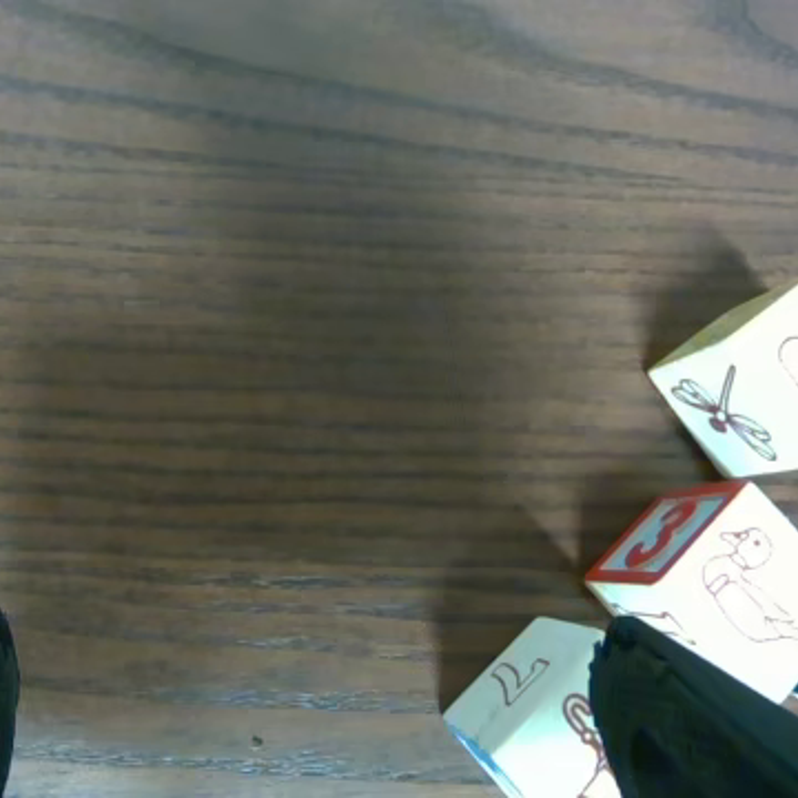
To be in line with the block near (781, 380), the fingertips should slide 4 inches to the right.
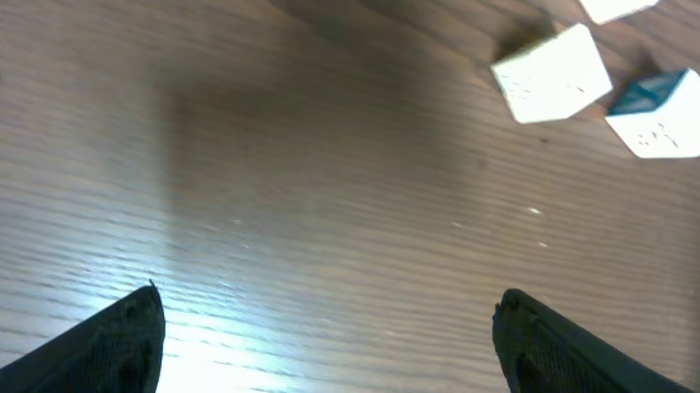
To be in line with the block near (667, 115), the fingertips should slide 6 inches to the right.
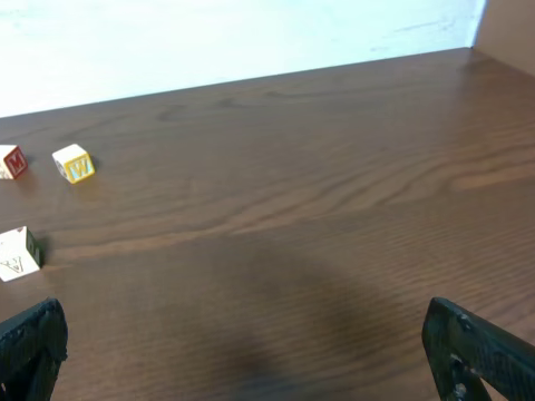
To be in line with the red-faced cube near (5, 163), the fingertips should slide 11 inches to the left.
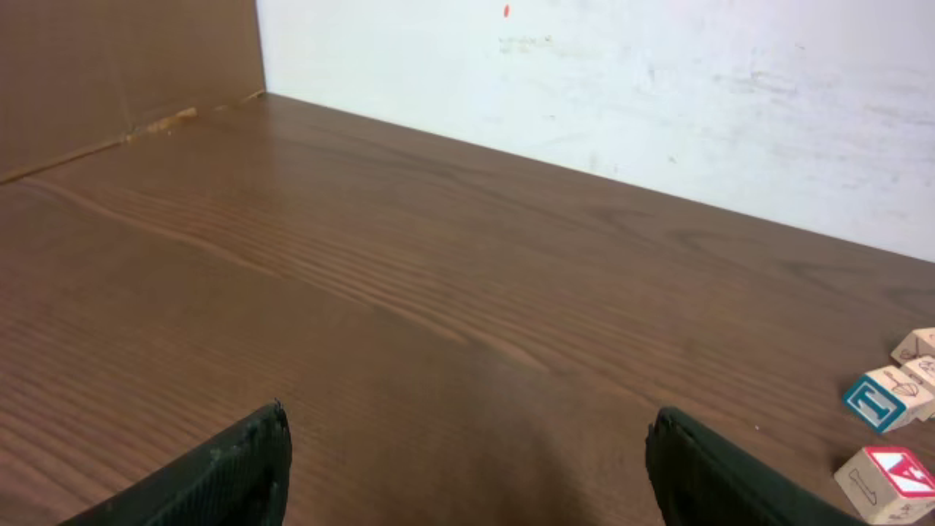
To be in line with the block near (887, 399), the fingertips should slide 11 inches to the right.
